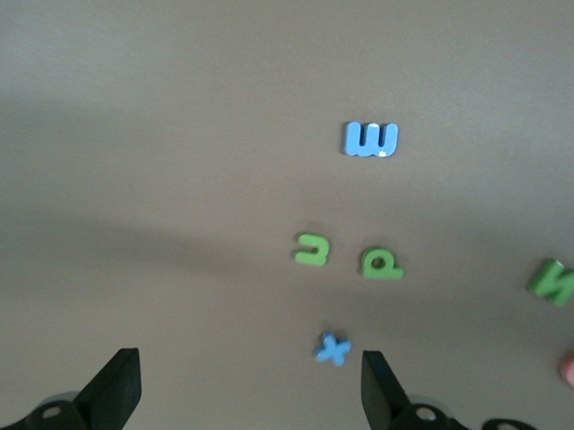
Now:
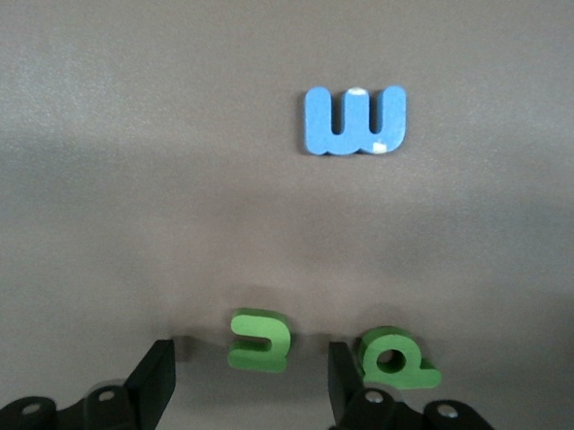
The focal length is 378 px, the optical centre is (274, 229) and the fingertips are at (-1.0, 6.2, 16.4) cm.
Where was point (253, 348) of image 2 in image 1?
[309, 252]
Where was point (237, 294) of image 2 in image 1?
[302, 224]
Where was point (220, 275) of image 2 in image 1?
[295, 213]
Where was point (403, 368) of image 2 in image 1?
[384, 267]
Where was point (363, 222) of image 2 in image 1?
[370, 191]
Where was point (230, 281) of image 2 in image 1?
[299, 217]
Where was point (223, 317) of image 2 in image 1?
[294, 235]
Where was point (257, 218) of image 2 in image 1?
[315, 186]
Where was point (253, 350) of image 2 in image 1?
[309, 253]
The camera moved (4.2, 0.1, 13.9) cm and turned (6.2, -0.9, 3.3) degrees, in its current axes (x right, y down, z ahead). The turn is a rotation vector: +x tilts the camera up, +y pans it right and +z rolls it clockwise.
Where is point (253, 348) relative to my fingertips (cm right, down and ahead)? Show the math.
Match in image 1: (309, 252)
Lens distortion: small
Corrected for the turn = (309, 252) rotated by (-6.2, 0.9, -3.3) degrees = (318, 291)
Shift in x = 318 - 253 = 65 px
Pixels from centre = 318 - 274 = 44 px
Depth = (focal length * move right - pixels from centre * move ahead) / shift = (378 * 4.2 - 44 * 13.9) / 65 = (1587.6 - 611.6) / 65 = 976 / 65 = 15.0 cm
Right of the camera = (x - centre x) * depth / focal length = (253 - 274) * 15.0 / 378 = -0.8 cm
Down from the camera = (y - centre y) * depth / focal length = (348 - 229) * 15.0 / 378 = 4.7 cm
From the fingertips = (right, down, depth) - fingertips = (-0.8, 4.7, 15.0) - (-1.0, 6.2, 16.4) = (0.2, -1.5, -1.4) cm
Between the fingers? maybe
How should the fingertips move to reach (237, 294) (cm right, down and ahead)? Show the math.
Match in image 1: (302, 224)
Lens distortion: small
Corrected for the turn = (302, 224) rotated by (-6.2, 0.9, -3.3) degrees = (309, 263)
Shift in x = 309 - 237 = 72 px
Pixels from centre = 309 - 274 = 35 px
Depth = (focal length * move right - pixels from centre * move ahead) / shift = (378 * 4.2 - 35 * 13.9) / 72 = (1587.6 - 486.5) / 72 = 1101.1 / 72 = 15.3 cm
Right of the camera = (x - centre x) * depth / focal length = (237 - 274) * 15.3 / 378 = -1.5 cm
Down from the camera = (y - centre y) * depth / focal length = (294 - 229) * 15.3 / 378 = 2.6 cm
From the fingertips = (right, down, depth) - fingertips = (-1.5, 2.6, 15.3) - (-1.0, 6.2, 16.4) = (-0.5, -3.6, -1.1) cm
Between the fingers? no
